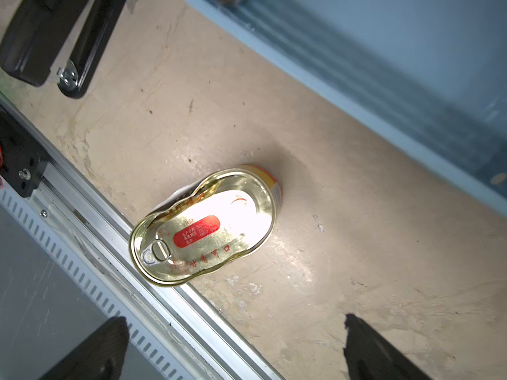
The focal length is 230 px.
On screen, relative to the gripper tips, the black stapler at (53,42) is higher.
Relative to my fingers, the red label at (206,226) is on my left.
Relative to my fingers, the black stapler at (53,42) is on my left.
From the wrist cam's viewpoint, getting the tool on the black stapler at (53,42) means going up.
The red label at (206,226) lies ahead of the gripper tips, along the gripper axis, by 9.9 cm.
